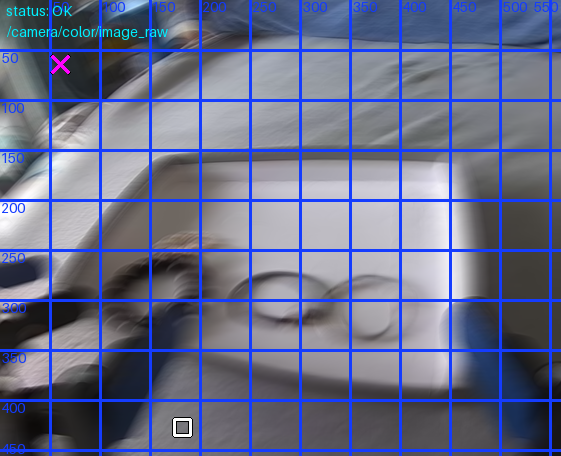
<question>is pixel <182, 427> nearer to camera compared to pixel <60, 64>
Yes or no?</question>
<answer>Yes.</answer>
